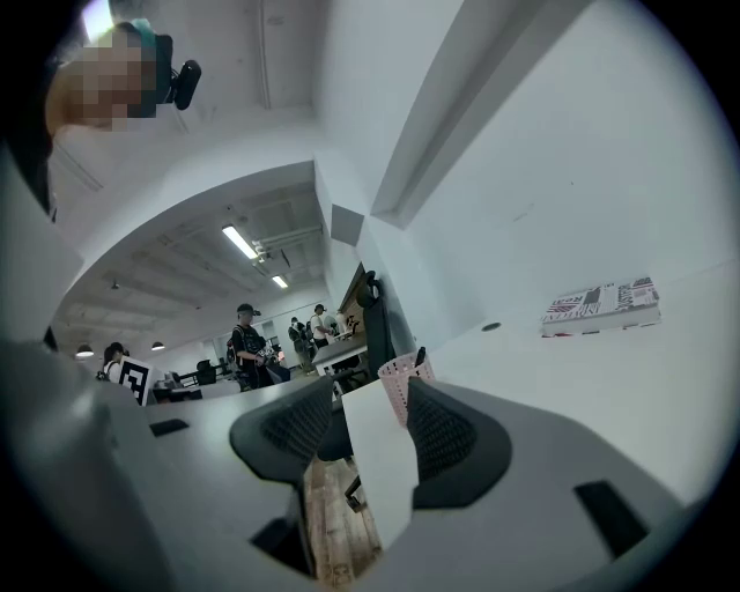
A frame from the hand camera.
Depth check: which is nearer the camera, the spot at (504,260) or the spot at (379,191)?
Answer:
the spot at (504,260)
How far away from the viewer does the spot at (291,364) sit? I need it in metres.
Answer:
4.35 metres
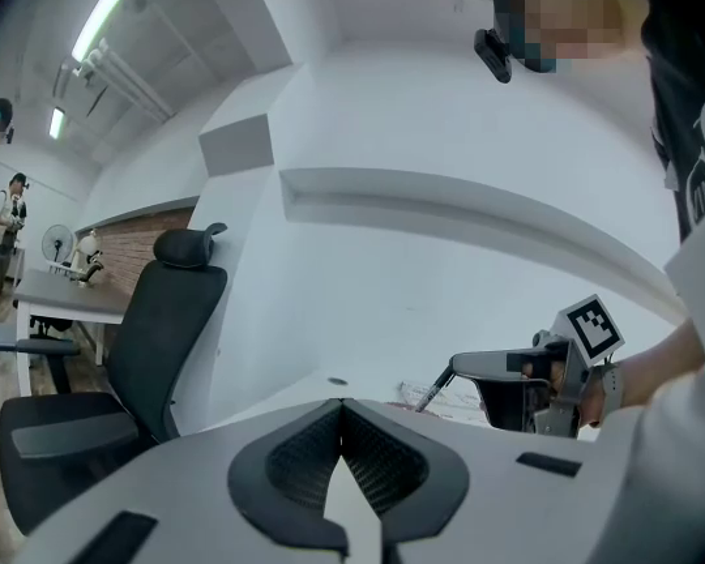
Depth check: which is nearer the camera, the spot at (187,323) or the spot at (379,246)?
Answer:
the spot at (187,323)
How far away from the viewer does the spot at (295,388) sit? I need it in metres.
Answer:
0.45 metres
